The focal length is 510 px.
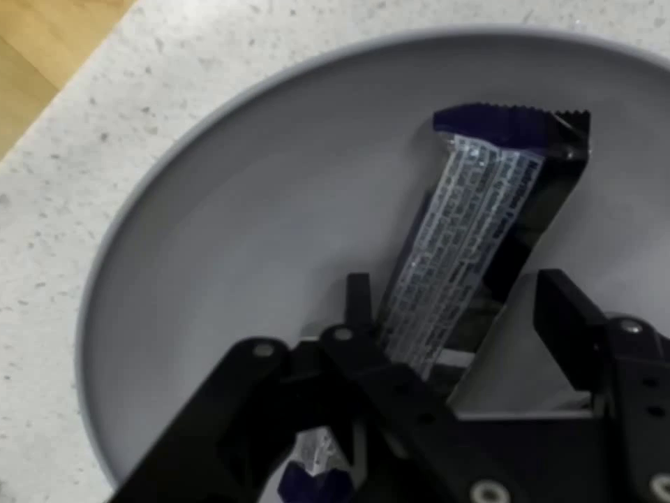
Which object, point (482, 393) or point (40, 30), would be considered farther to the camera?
point (40, 30)

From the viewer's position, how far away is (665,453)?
7.6 cm

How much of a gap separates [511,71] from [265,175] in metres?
0.080

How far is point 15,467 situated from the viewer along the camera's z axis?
0.725 feet

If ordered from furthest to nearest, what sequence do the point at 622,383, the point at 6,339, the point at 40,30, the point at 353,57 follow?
the point at 40,30 > the point at 6,339 > the point at 353,57 > the point at 622,383

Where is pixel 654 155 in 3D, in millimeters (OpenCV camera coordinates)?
(102, -31, 158)

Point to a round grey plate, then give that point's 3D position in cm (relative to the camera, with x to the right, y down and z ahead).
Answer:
[246, 209], at (-2.8, -1.4, 16.6)

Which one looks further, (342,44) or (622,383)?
(342,44)

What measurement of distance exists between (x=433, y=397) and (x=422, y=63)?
97 mm

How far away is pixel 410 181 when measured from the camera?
16.3 centimetres

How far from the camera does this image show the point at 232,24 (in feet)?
0.486

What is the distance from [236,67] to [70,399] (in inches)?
5.66

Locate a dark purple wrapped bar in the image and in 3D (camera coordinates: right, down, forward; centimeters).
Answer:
(470, 223), at (4.0, -0.8, 14.9)

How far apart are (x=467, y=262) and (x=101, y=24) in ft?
0.863

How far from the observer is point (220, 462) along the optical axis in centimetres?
8.7

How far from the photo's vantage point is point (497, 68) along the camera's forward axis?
14.7 centimetres

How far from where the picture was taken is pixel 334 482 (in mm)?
178

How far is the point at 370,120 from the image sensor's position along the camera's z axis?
0.507 ft

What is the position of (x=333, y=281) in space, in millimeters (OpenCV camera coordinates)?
(0, 10, 178)
